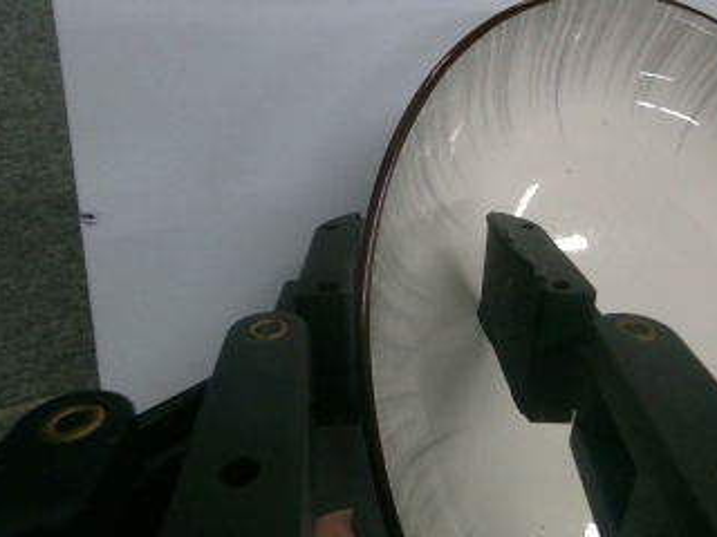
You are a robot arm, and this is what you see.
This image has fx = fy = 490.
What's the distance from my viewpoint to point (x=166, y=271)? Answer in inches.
Roughly 4.0 in from the viewpoint.
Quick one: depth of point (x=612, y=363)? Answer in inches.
The camera is 2.4 in from point (x=612, y=363).
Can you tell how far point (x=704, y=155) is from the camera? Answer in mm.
144 mm.
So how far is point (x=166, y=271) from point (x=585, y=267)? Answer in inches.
It comes to 4.0 in.
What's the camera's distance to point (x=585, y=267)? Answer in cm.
Roughly 12.5 cm.
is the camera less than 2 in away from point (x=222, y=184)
no
